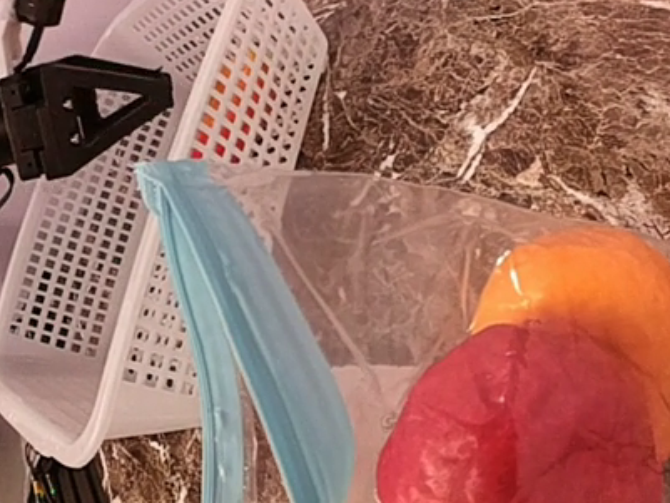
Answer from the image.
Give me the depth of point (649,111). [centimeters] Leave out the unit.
22.0
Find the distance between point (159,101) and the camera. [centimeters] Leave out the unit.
31.9
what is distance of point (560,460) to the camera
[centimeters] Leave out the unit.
12.4
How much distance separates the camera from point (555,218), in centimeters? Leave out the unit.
23.6
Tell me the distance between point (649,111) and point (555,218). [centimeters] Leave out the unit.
6.5
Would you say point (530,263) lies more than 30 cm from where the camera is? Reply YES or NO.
NO
